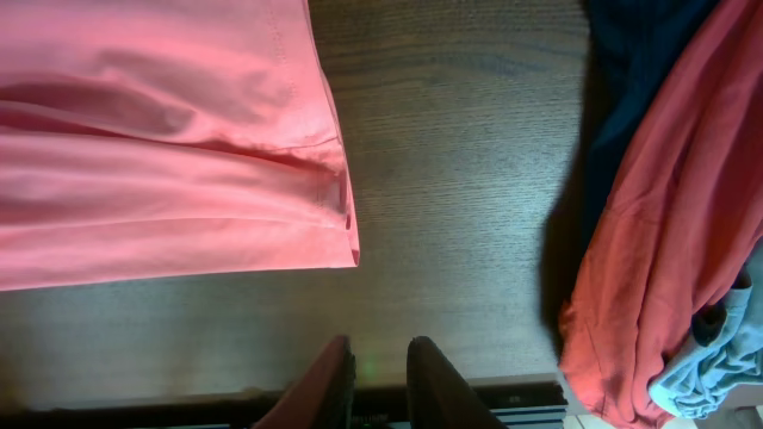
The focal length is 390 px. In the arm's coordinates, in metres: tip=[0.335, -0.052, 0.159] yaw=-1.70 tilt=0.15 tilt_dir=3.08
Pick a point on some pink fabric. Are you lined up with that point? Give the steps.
Pink fabric: pixel (173, 162)
Where the gripper would land: (377, 120)
Gap right in the picture ~ -0.133 m
Gap up in the picture ~ -0.029 m
Picture right, in the arm's axes = (cos(yaw), sin(yaw)) = (cos(-1.70), sin(-1.70)) = (-0.129, -0.992)
Picture up, in the arm's axes = (-sin(yaw), cos(yaw)) = (0.992, -0.129)
Move = gap right * picture right + gap up * picture up = -0.133 * (-0.129, -0.992) + (-0.029) * (0.992, -0.129) = (-0.012, 0.136) m
Target = tip + move = (0.335, -0.052) + (-0.012, 0.136) = (0.323, 0.084) m
Length of the move = sqrt((-0.012)**2 + 0.136**2) = 0.137 m
Lined up (within 0.02 m)? 0.137 >= 0.02, so no
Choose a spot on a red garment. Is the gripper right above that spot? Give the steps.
Red garment: pixel (676, 236)
Where the gripper would land: (377, 120)
Gap right in the picture ~ 0.178 m
Gap up in the picture ~ -0.053 m
Picture right, in the arm's axes = (cos(yaw), sin(yaw)) = (cos(-1.70), sin(-1.70)) = (-0.129, -0.992)
Picture up, in the arm's axes = (-sin(yaw), cos(yaw)) = (0.992, -0.129)
Move = gap right * picture right + gap up * picture up = 0.178 * (-0.129, -0.992) + (-0.053) * (0.992, -0.129) = (-0.076, -0.170) m
Target = tip + move = (0.335, -0.052) + (-0.076, -0.170) = (0.259, -0.222) m
Length of the move = sqrt((-0.076)**2 + (-0.170)**2) = 0.186 m
Lined up (within 0.02 m)? 0.186 >= 0.02, so no
